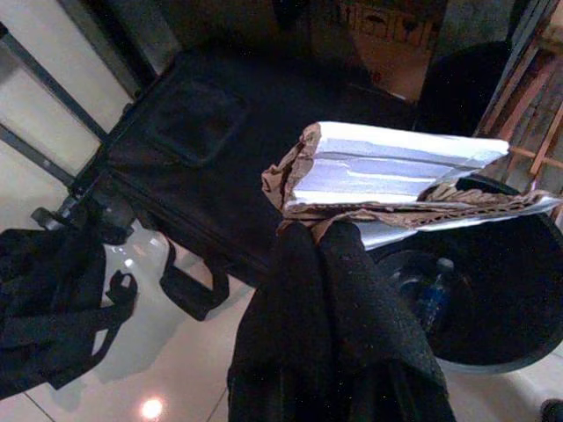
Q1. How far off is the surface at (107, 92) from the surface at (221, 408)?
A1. approx 0.697 m

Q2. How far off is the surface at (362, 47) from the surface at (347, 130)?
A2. approx 0.503 m

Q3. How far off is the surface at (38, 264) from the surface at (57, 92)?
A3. approx 0.316 m

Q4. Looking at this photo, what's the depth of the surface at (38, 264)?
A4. That's 0.552 m.

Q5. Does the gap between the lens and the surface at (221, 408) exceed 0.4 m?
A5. yes

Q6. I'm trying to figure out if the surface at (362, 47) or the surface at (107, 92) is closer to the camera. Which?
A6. That's the surface at (362, 47).

